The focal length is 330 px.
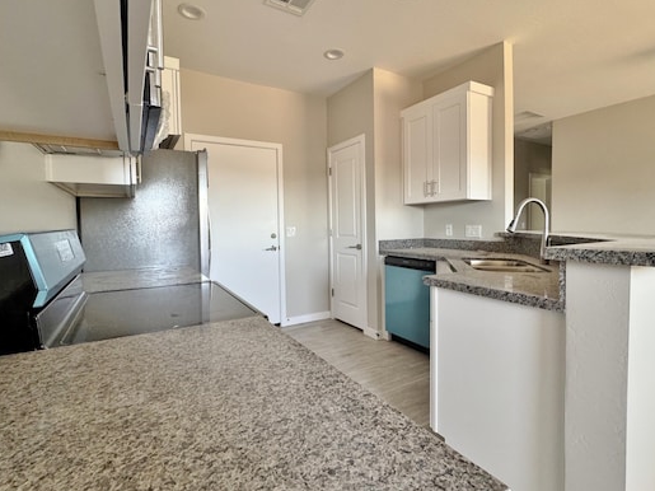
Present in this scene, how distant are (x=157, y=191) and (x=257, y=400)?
79.6 inches

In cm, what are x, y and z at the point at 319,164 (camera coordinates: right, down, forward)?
(-10, -97, 394)

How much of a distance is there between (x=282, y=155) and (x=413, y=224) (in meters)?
1.63

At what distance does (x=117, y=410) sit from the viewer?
502 mm

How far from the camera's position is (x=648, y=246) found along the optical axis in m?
1.03

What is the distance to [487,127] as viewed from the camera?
9.63 ft

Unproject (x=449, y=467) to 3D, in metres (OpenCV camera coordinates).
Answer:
(0.14, 0.25, 0.39)

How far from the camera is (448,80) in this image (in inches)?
129

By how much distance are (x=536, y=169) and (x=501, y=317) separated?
6331 mm

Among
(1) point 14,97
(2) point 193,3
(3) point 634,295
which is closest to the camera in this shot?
(1) point 14,97

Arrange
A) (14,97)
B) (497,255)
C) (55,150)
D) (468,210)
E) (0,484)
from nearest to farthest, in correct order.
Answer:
(0,484), (14,97), (55,150), (497,255), (468,210)

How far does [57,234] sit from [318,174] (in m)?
2.96

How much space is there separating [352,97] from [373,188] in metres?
1.05

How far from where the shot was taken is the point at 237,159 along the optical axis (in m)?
3.44

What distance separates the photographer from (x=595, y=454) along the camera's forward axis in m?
1.07

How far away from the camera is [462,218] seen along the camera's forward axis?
326 cm

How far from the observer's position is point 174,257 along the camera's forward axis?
221 centimetres

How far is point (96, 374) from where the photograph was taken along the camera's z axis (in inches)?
24.4

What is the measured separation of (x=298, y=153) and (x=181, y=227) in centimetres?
194

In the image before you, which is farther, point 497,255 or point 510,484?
point 497,255

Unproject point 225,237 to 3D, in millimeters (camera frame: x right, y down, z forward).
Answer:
(-1049, -94, 3412)

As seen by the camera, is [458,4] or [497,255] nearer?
[458,4]

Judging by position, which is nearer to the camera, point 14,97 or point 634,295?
point 14,97
